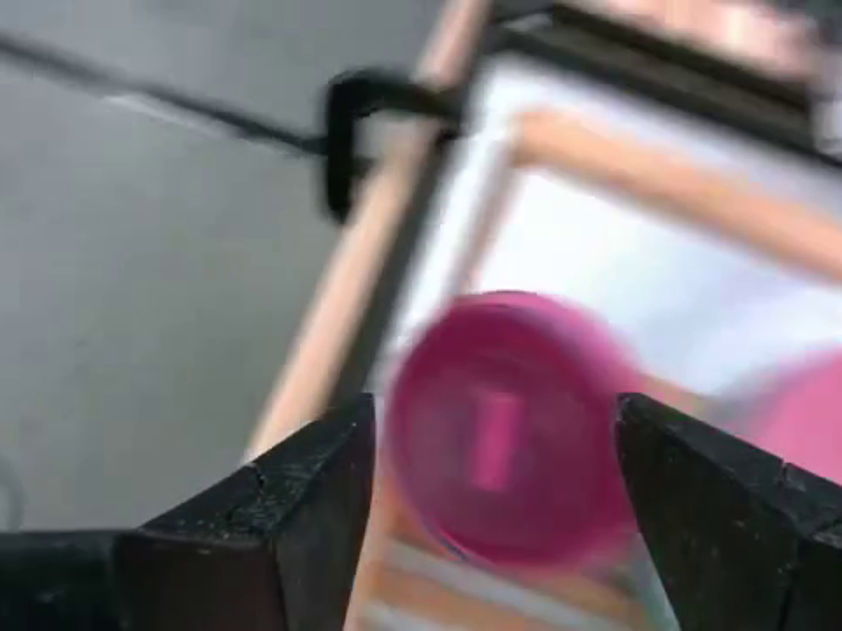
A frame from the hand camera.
1. How far should I advance the hand so its fingertips are level with the magenta bowl at <493, 430>?
1) 0.097m
2) 0.146m
1
2. aligned with the magenta bowl at <493, 430> within 0.03m?
1) No
2) Yes
1
